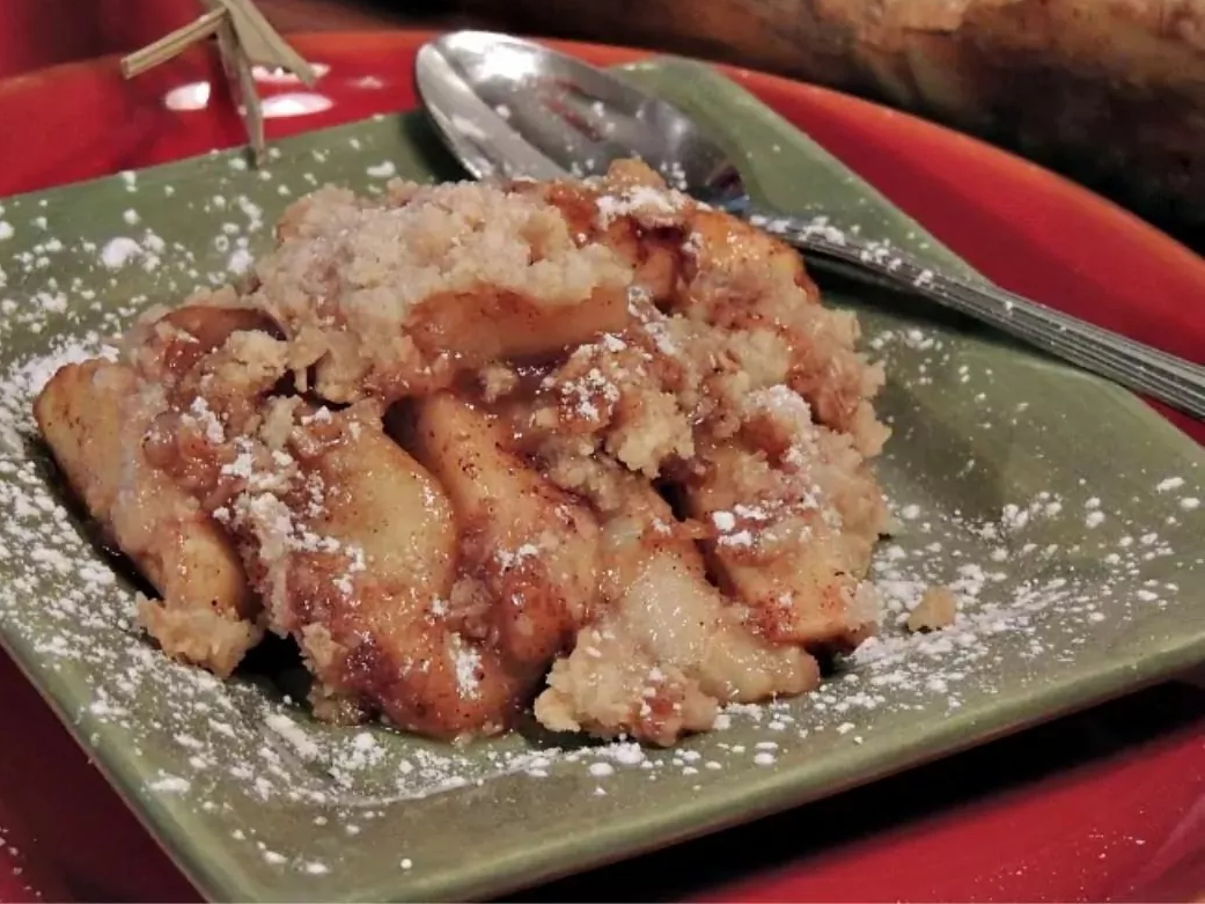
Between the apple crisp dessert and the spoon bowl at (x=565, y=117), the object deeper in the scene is the spoon bowl.
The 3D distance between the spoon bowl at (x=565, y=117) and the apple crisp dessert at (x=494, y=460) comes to 11.2 cm.
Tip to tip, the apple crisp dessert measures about 10.9 cm.
